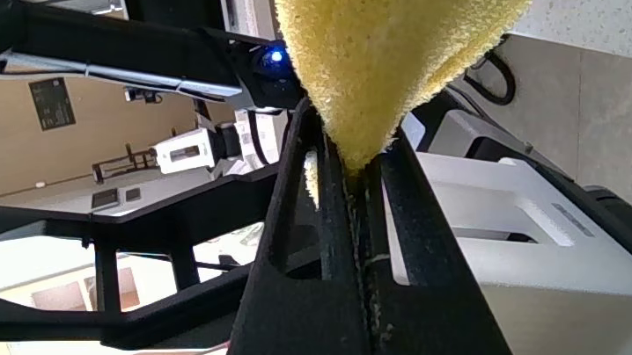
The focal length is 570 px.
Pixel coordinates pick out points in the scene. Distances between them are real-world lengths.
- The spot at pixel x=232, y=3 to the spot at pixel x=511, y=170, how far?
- 121.9 cm
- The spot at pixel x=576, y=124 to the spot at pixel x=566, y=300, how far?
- 151.4 cm
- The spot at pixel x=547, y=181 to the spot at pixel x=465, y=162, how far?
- 9.1 cm
